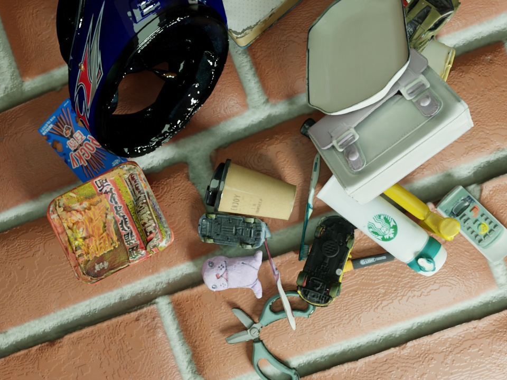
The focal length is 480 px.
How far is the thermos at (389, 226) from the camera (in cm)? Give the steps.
Opposite edges: (328, 180), (441, 267)
Real size across the line of sight ≈ 23.4 cm
Apparent size = √((441 − 328)² + (267 − 180)²) = 143 px
Depth = focal length × real size / apparent size = 480 × 23.4 / 143 = 78.5 cm
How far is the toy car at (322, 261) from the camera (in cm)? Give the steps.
Opposite edges: (338, 215), (313, 305)
Real size across the line of sight ≈ 15.5 cm
Apparent size = √((338 − 313)² + (305 − 215)²) = 93 px
Depth = focal length × real size / apparent size = 480 × 15.5 / 93 = 80.0 cm
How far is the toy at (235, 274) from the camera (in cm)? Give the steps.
Opposite edges: (201, 273), (258, 273)
Real size across the line of sight ≈ 9.8 cm
Apparent size = 258 − 201 = 57 px
Depth = focal length × real size / apparent size = 480 × 9.8 / 57 = 82.5 cm
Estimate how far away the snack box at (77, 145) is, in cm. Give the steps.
Opposite edges: (51, 115), (106, 171)
Real size across the line of sight ≈ 14.1 cm
Apparent size = √((106 − 51)² + (171 − 115)²) = 78 px
Depth = focal length × real size / apparent size = 480 × 14.1 / 78 = 86.8 cm
